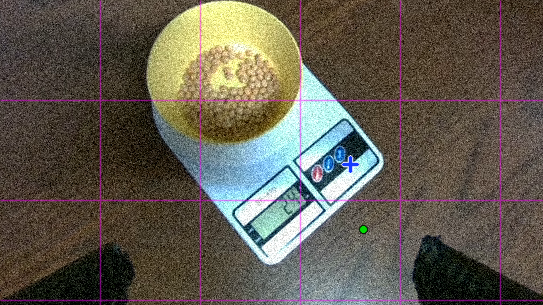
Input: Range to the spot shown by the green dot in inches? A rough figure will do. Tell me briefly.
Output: About 12 inches from the camera.
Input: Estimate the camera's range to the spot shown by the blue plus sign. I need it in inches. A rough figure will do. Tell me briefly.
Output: Around 11 inches.
